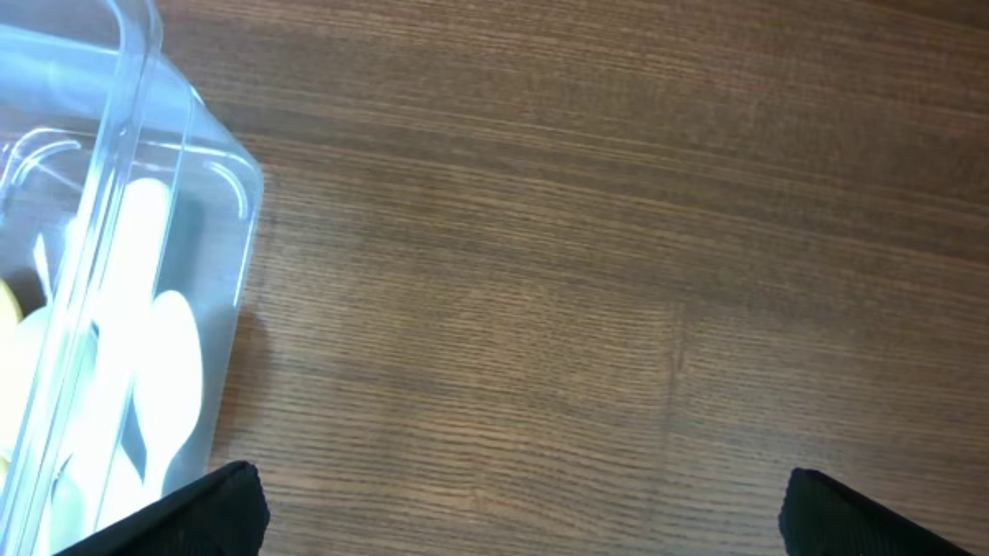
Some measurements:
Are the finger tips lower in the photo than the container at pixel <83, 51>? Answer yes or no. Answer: Yes.
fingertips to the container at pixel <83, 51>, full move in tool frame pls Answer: Left by 141 millimetres, up by 71 millimetres, forward by 113 millimetres.
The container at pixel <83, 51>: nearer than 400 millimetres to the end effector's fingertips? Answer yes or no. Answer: Yes.
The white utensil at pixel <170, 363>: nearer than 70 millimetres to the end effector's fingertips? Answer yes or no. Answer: No.
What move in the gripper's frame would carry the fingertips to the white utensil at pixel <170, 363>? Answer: Left by 132 millimetres, down by 34 millimetres, forward by 97 millimetres.
